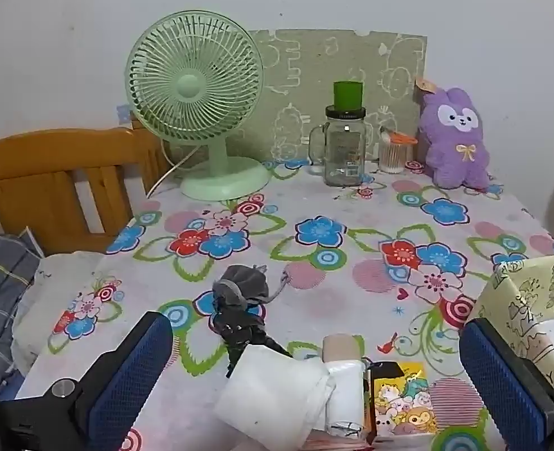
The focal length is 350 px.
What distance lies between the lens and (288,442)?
0.201m

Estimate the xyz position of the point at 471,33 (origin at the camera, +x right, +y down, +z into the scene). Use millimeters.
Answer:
(404, -410, 568)

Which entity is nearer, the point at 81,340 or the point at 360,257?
the point at 81,340

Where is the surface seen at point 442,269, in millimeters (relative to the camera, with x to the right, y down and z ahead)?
(208, 58, 402)

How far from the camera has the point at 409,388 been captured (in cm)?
24.3

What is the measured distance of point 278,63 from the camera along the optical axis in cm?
65.0

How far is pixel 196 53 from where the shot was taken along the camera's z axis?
440mm

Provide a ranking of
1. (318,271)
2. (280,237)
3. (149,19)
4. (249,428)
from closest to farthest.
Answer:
(249,428) → (318,271) → (280,237) → (149,19)

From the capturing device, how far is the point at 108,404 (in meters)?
0.069

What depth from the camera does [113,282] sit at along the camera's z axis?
0.421 m

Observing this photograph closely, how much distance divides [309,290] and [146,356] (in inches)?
12.43

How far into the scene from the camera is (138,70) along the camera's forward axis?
459 millimetres

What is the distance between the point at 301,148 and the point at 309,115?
0.077 m

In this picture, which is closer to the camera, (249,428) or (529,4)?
(249,428)

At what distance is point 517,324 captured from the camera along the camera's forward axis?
21.0 cm

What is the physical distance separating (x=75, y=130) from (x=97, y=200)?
0.188m

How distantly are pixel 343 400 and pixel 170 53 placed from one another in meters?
0.474

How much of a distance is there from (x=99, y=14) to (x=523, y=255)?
3.059ft

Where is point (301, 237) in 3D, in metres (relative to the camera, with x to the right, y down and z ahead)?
(0.034, 0.018, 0.489)

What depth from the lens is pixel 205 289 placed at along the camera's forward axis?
40.8 cm

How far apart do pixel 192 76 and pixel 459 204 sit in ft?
1.583

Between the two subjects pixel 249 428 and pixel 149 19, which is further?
pixel 149 19

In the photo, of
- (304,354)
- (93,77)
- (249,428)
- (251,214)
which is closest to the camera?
(249,428)
